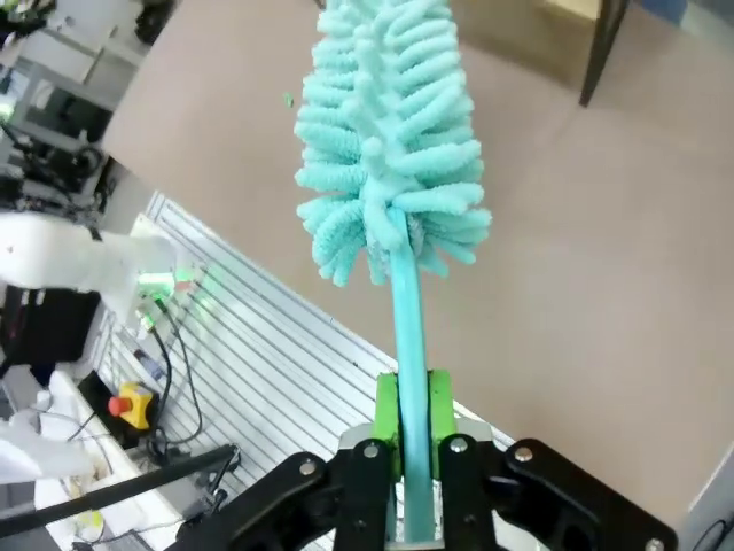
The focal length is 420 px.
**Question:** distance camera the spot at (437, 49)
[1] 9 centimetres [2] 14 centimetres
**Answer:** [2]

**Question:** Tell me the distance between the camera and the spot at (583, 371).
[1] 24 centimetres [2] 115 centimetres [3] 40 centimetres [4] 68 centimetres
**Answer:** [3]

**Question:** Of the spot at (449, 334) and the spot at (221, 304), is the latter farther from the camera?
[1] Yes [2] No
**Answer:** [1]

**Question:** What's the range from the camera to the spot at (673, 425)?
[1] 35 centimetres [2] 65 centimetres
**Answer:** [1]

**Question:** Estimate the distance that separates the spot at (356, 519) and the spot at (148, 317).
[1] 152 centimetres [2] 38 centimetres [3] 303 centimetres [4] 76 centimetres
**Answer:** [4]

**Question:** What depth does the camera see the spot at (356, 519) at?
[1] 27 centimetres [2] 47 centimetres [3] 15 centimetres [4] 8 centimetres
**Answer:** [4]

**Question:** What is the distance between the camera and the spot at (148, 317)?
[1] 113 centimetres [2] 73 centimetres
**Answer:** [2]

